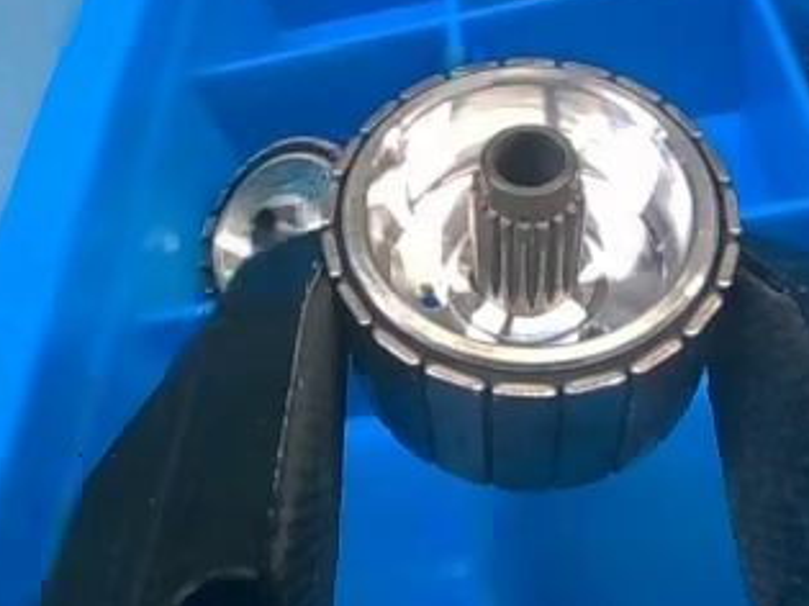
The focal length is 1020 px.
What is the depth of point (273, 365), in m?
0.08
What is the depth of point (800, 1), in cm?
18.1
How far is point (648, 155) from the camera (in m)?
0.10
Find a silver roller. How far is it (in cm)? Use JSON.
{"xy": [532, 240], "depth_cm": 8.7}
